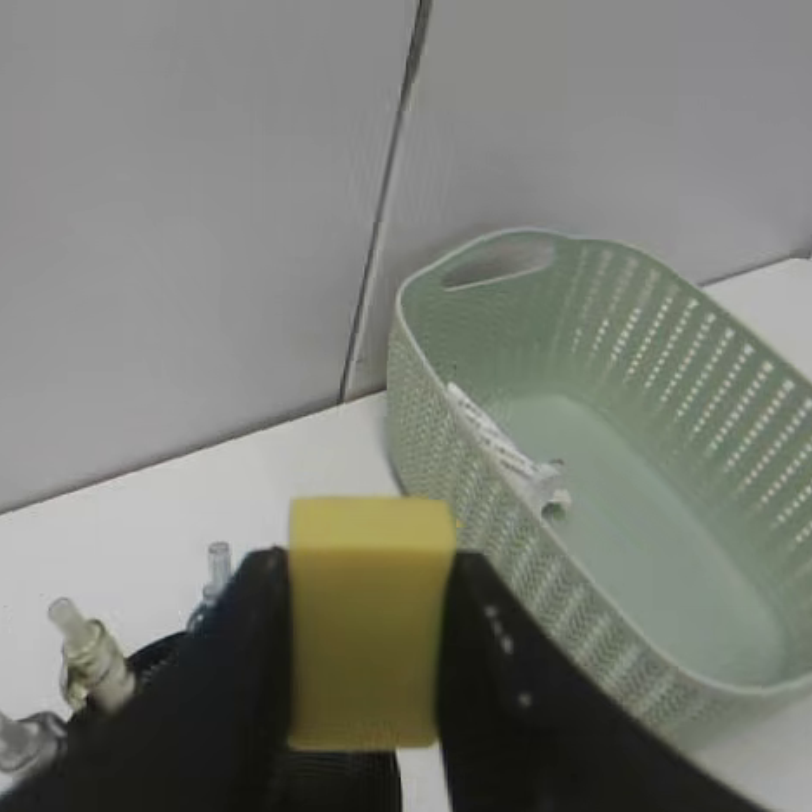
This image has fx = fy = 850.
The eraser is approximately 1.8cm in width.
The object referred to as the eraser is roughly 3.4cm long.
